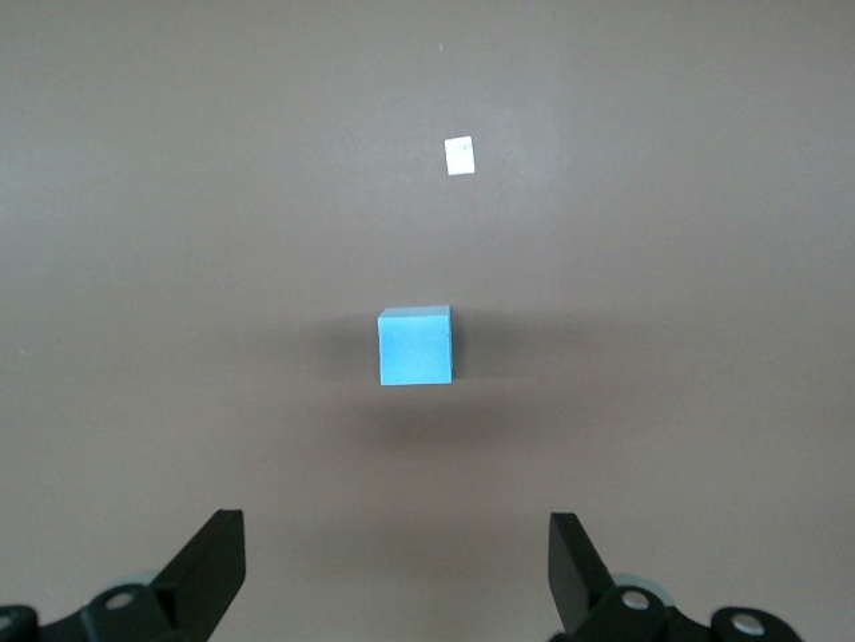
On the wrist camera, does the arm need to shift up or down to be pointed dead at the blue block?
Up

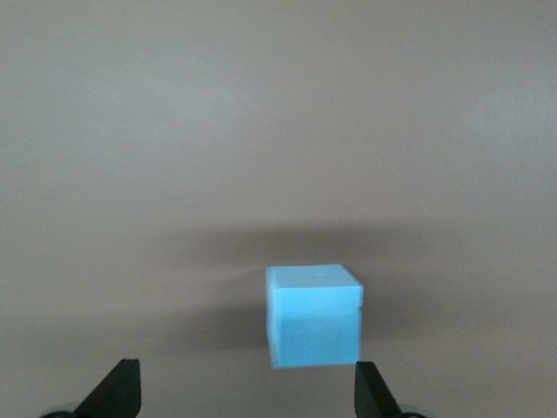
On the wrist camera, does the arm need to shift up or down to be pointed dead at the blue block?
Up

